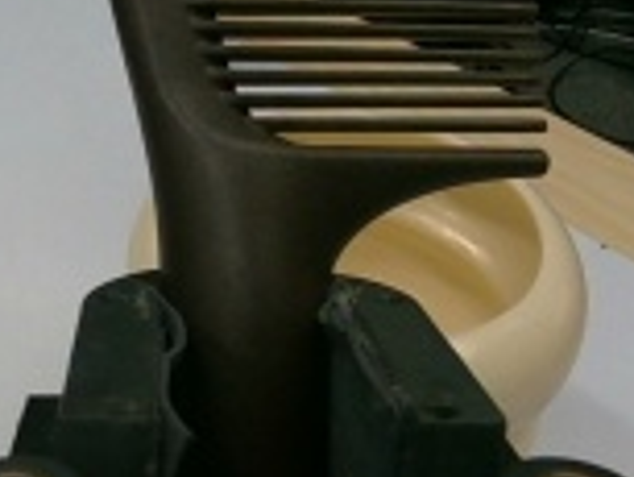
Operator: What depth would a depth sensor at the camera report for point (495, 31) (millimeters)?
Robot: 106
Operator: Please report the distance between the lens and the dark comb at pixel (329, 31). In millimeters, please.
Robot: 101
